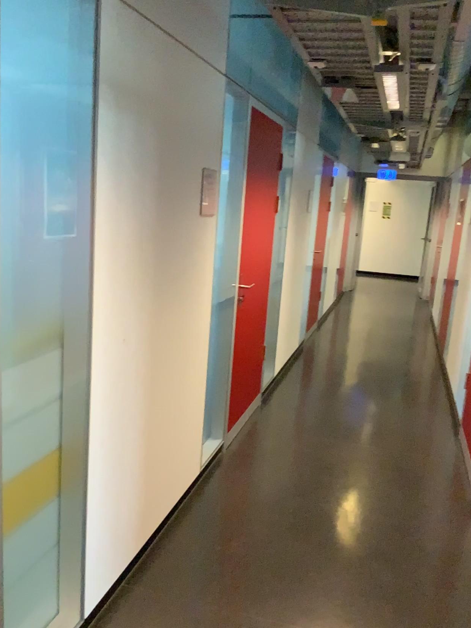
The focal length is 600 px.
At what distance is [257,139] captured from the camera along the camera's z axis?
12.8 feet

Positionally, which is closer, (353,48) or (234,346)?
(353,48)

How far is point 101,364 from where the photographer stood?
6.88ft

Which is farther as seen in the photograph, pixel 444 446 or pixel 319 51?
pixel 444 446

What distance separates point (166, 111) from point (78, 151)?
605 mm

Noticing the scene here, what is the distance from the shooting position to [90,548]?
2.15 metres

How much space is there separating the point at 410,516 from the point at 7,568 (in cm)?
209

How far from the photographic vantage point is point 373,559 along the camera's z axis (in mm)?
2749

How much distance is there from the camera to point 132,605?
2.35 metres

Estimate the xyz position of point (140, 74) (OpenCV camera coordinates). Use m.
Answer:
(-0.32, -0.81, 2.07)

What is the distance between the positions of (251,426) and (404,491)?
123 cm

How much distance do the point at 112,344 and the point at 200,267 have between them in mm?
948

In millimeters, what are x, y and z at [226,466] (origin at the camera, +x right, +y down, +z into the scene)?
(-56, 922, 3656)

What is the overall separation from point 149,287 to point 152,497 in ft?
3.22

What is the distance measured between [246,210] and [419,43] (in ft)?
5.15

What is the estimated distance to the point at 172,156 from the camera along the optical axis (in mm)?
2444

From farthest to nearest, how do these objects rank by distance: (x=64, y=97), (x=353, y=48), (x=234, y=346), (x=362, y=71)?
(x=234, y=346) > (x=362, y=71) > (x=353, y=48) > (x=64, y=97)

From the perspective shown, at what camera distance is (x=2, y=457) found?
1624mm

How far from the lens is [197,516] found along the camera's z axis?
9.97 ft

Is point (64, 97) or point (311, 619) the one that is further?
point (311, 619)

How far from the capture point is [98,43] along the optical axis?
1.82 metres

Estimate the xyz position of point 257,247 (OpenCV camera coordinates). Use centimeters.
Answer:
(15, -47, 424)

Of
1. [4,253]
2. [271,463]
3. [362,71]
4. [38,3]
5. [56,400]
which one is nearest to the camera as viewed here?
[4,253]
